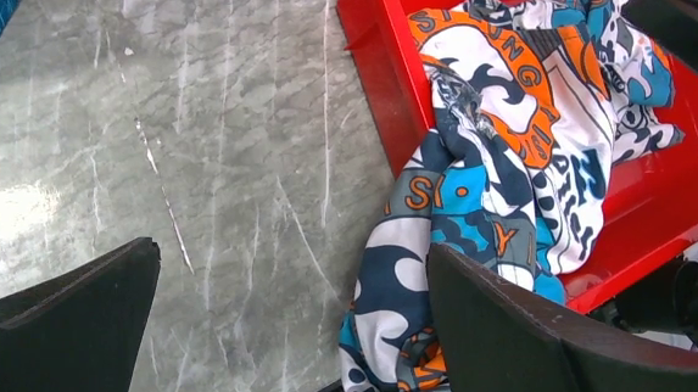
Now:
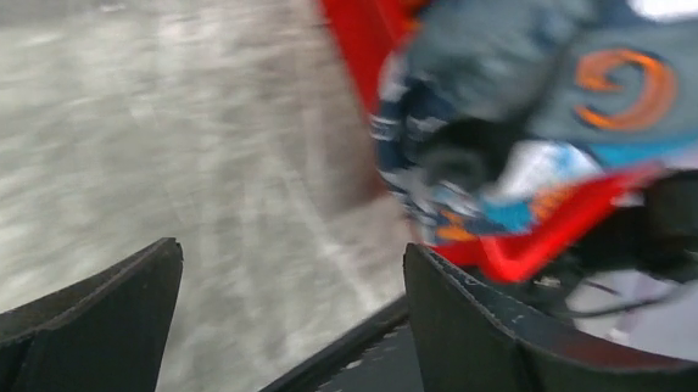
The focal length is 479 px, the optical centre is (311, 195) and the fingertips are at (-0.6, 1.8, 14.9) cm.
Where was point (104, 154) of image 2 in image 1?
[112, 199]
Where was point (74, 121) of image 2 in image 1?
[88, 167]
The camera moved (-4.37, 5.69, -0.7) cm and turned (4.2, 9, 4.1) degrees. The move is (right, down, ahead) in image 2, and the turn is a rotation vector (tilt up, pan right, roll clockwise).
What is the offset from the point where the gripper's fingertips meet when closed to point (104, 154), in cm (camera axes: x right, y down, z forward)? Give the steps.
In image 1: (112, 199)
Lens distortion: small
Corrected for the turn = (112, 199) rotated by (-4.2, -9, -4.1) degrees = (18, 254)
Parallax in y = 254 - 154 = 100 px
Pixels from centre = 254 - 195 = 59 px
Depth = (focal length * move down - pixels from centre * move ahead) / parallax = (479 * 5.69 - 59 * (-0.7)) / 100 = (2725.51 - (-41.3)) / 100 = 2766.81 / 100 = 27.7 cm
Right of the camera = (x - centre x) * depth / focal length = (104 - 311) * 27.7 / 479 = -12.0 cm
Down from the camera = (y - centre y) * depth / focal length = (154 - 195) * 27.7 / 479 = -2.4 cm
From the fingertips = (right, down, depth) - fingertips = (-12.0, -2.4, 27.7) - (-0.6, 1.8, 14.9) = (-11.4, -4.2, 12.8) cm
Between the fingers? no
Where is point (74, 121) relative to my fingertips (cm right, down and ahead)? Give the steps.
In image 1: (88, 167)
Lens distortion: small
Corrected for the turn = (88, 167) rotated by (-4.2, -9, -4.1) degrees = (-12, 222)
Parallax in y = 222 - 121 = 101 px
Pixels from centre = 222 - 195 = 27 px
Depth = (focal length * move down - pixels from centre * move ahead) / parallax = (479 * 5.69 - 27 * (-0.7)) / 101 = (2725.51 - (-18.9)) / 101 = 2744.41 / 101 = 27.2 cm
Right of the camera ~ -13.6 cm
Down from the camera ~ -4.3 cm
From the fingertips = (right, down, depth) - fingertips = (-13.6, -4.3, 27.2) - (-0.6, 1.8, 14.9) = (-13.0, -6.1, 12.3) cm
Between the fingers? no
